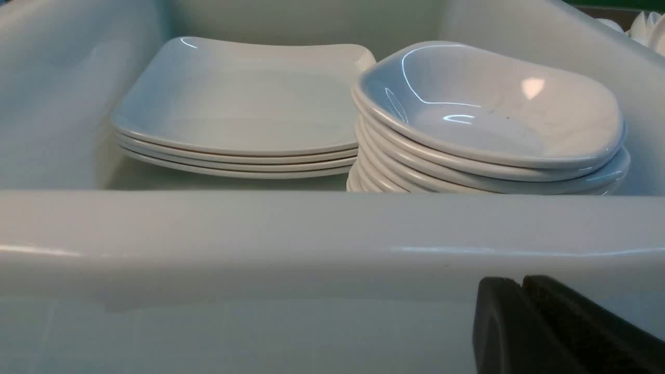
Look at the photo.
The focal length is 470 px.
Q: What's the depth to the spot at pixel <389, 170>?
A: Depth: 232 mm.
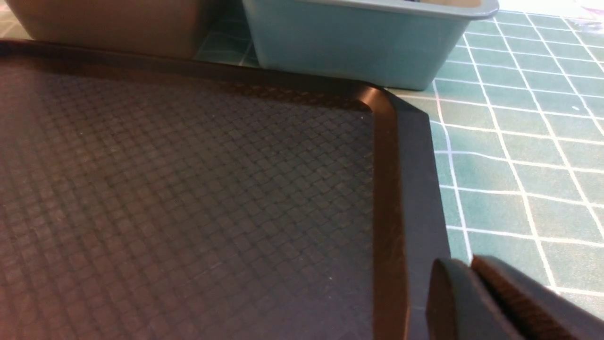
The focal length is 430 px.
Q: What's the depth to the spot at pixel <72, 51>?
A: Depth: 398 mm.
